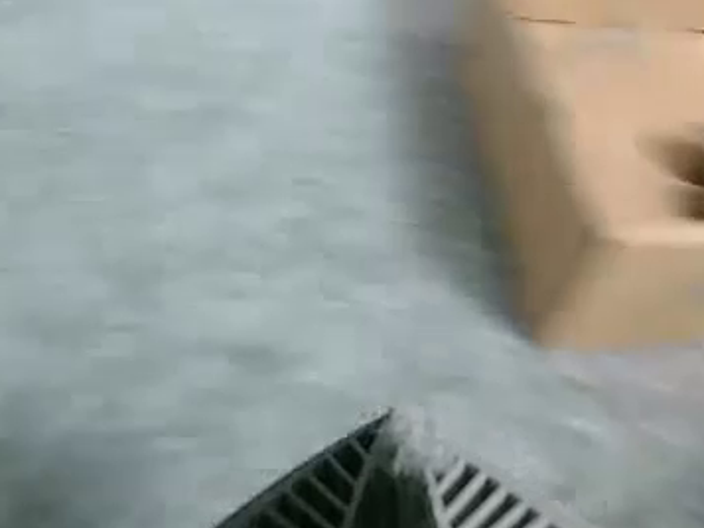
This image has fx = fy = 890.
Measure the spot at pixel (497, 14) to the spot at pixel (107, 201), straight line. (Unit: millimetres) 123
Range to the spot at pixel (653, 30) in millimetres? 337
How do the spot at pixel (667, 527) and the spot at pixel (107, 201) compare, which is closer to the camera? spot at pixel (667, 527)
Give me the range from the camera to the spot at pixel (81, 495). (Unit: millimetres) 194
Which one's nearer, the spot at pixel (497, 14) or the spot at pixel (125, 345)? spot at pixel (125, 345)
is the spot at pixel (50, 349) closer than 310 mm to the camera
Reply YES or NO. YES.
